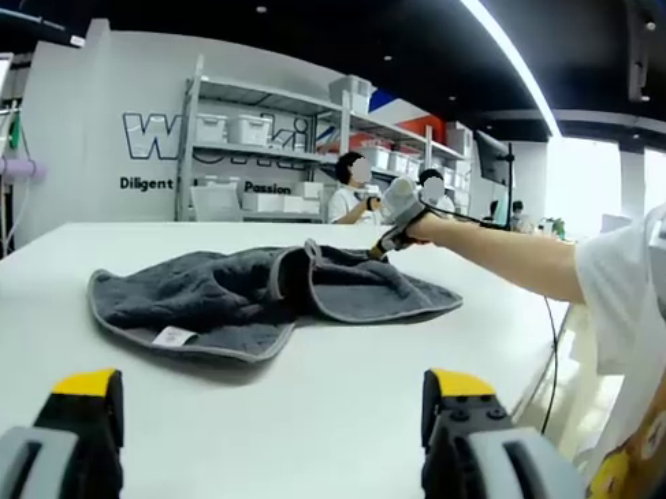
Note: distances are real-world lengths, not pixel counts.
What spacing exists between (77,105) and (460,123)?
581.6cm

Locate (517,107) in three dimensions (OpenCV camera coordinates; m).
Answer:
(3.529, -2.513, 4.033)

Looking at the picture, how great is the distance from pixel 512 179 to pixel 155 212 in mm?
3087

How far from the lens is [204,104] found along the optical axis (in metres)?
2.359

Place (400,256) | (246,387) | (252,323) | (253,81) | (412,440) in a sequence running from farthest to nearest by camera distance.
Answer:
1. (253,81)
2. (400,256)
3. (252,323)
4. (246,387)
5. (412,440)

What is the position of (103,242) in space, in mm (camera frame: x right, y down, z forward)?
(-629, -16, 612)

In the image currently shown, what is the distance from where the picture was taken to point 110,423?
0.057 meters

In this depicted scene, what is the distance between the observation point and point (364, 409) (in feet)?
0.669

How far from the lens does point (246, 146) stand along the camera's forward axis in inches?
84.61

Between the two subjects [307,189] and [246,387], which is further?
[307,189]

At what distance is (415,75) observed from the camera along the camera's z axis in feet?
12.021

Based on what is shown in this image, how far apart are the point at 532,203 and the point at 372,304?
573.6 cm

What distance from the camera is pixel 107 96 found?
171.2 cm

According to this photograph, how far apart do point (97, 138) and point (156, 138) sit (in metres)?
0.573

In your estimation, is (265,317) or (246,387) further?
(265,317)

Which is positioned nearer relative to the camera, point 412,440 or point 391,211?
point 412,440

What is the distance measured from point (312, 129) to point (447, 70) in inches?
90.46

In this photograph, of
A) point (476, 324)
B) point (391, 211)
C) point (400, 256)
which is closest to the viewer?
point (476, 324)

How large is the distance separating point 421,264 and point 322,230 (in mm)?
578

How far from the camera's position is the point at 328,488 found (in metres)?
0.125

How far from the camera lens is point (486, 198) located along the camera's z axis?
4.827m

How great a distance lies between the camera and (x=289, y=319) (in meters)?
0.326

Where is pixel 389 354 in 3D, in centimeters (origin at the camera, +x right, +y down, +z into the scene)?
(6.3, 11.3, 29.4)
